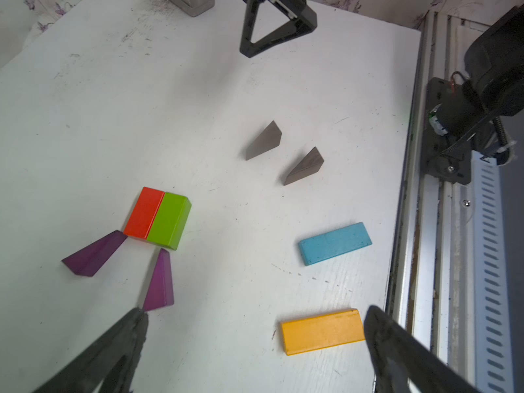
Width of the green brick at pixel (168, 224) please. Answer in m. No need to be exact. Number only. 0.04
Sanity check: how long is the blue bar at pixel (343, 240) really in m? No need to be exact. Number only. 0.09
